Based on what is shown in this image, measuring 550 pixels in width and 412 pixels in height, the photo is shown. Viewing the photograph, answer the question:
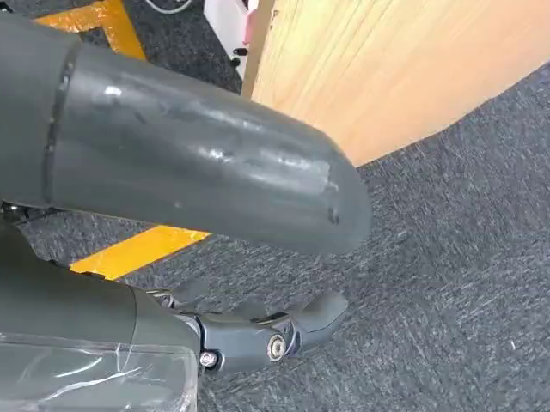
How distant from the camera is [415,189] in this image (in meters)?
0.82

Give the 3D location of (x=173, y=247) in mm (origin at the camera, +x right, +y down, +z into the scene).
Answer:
(-192, 78, 687)

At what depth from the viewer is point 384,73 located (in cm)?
33.6

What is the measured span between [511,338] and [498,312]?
0.06 m

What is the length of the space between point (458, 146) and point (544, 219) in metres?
0.25

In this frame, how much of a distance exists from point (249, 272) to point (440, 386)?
1.415 feet

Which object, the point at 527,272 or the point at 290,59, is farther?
the point at 527,272

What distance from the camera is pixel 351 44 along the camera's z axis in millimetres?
252

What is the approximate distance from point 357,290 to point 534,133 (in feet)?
1.93

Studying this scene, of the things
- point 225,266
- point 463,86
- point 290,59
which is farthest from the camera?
point 225,266

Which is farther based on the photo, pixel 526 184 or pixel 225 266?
pixel 526 184

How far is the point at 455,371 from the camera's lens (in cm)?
74.7

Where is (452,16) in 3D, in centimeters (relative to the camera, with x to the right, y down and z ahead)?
(13.1, -14.1, 28.5)

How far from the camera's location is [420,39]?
0.988 ft

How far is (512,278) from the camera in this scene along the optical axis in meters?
0.82

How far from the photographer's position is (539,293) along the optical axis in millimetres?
821

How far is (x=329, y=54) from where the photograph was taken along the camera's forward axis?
25.1 centimetres

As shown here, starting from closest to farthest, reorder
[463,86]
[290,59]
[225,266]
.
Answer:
[290,59]
[463,86]
[225,266]

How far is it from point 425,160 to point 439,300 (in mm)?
301

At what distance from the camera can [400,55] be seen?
312 millimetres

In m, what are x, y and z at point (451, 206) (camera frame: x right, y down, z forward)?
(0.378, 0.001, 0.826)

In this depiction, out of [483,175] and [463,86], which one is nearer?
[463,86]

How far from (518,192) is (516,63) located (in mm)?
420
